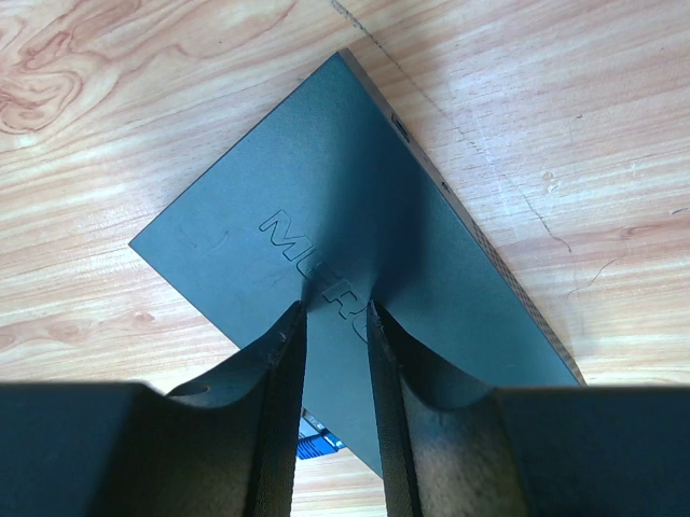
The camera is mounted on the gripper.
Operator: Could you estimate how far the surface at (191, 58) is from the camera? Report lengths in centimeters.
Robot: 14.0
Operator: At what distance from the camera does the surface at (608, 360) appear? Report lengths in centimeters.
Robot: 17.6
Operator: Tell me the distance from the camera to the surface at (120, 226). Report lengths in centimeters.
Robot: 17.7
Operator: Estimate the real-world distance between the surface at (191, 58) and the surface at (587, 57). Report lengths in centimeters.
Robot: 12.7
